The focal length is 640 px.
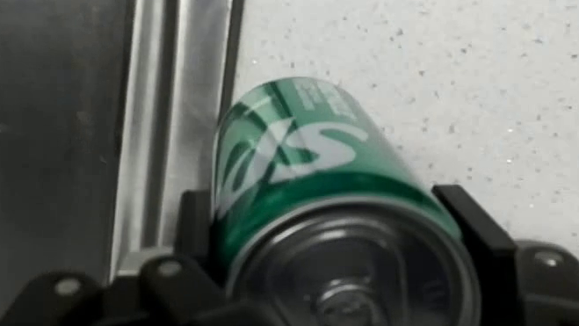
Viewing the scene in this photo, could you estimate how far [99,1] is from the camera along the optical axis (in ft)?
1.269

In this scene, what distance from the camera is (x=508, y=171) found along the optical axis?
1.091ft

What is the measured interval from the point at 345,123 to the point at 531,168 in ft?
0.643

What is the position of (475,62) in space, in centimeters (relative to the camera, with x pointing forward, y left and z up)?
(32.6, -8.8, 4.8)

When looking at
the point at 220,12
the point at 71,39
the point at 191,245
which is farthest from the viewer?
the point at 71,39

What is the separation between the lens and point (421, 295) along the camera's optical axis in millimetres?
137

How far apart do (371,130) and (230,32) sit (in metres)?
0.158

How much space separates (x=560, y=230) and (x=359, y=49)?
13.4 centimetres

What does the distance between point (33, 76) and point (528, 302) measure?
358 millimetres

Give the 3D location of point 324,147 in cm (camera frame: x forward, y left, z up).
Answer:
(14.9, -0.8, 0.4)

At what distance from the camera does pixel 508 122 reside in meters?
0.330

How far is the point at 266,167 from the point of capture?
5.82 inches

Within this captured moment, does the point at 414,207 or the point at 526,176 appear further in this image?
the point at 526,176

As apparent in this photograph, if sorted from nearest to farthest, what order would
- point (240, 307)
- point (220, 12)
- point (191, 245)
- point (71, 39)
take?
point (240, 307) < point (191, 245) < point (220, 12) < point (71, 39)

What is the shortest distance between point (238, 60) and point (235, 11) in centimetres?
2.3

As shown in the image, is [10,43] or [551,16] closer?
[551,16]

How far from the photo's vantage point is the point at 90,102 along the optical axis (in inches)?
15.75

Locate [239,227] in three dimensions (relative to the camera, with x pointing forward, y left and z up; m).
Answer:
(0.134, 0.011, -0.013)

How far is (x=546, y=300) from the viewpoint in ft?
0.368

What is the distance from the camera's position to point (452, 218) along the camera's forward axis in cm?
14.4

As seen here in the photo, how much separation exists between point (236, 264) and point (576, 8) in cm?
26.1

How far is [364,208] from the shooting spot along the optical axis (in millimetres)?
131
